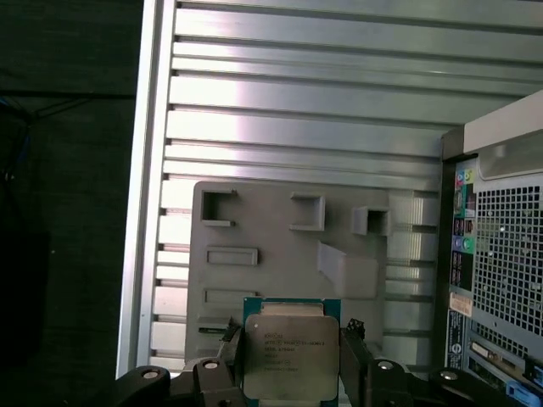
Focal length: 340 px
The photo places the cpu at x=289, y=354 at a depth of 15.1cm.
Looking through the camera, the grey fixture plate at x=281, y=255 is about 37.2cm away.
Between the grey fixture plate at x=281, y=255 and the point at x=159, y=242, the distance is 13.8cm.
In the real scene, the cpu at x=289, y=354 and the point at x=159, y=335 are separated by 27.3cm, point to point.
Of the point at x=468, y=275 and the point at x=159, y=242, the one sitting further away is the point at x=159, y=242.
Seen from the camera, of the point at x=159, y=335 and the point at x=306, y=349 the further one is the point at x=159, y=335.
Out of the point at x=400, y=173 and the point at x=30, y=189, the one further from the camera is the point at x=30, y=189.
